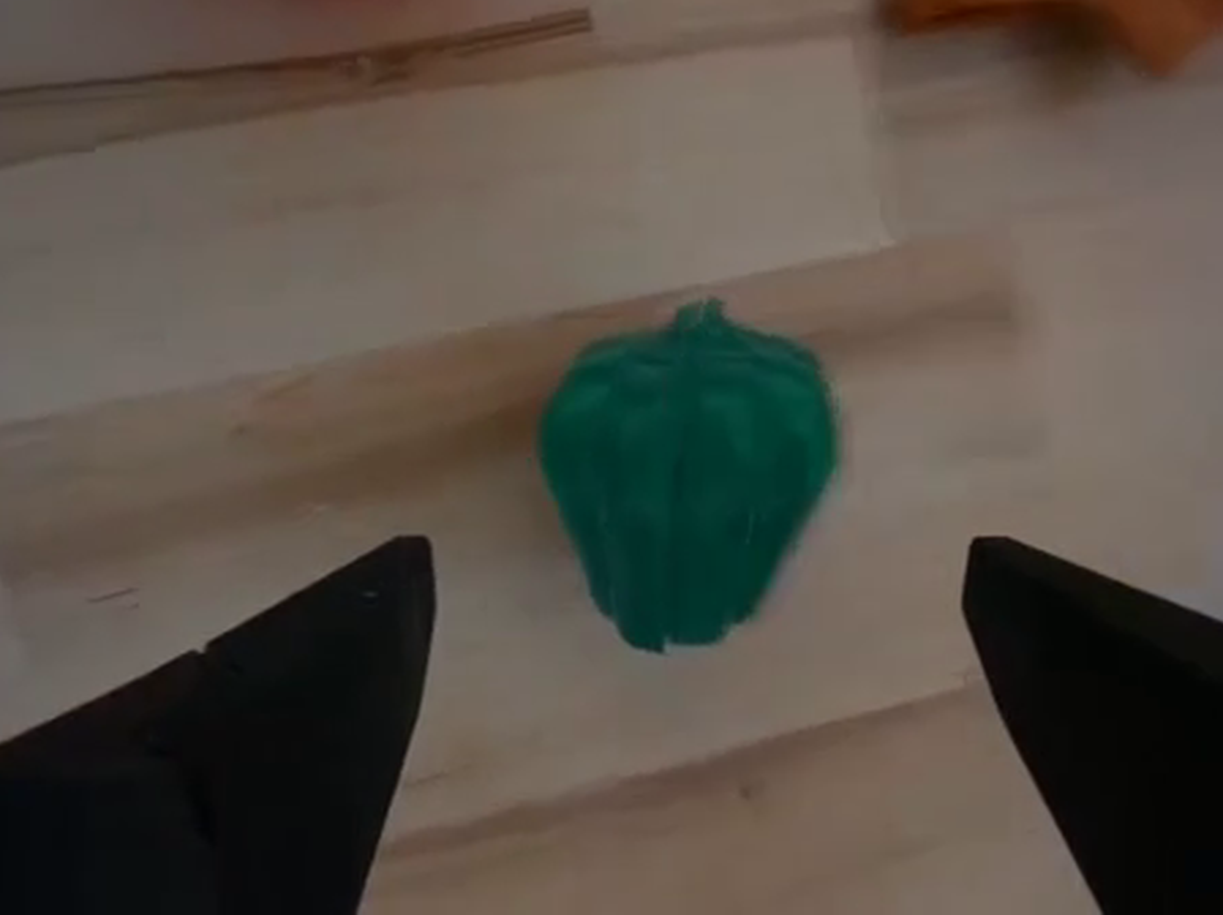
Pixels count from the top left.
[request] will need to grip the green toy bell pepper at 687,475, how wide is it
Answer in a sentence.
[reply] The breadth of the green toy bell pepper at 687,475 is about 4.6 cm.
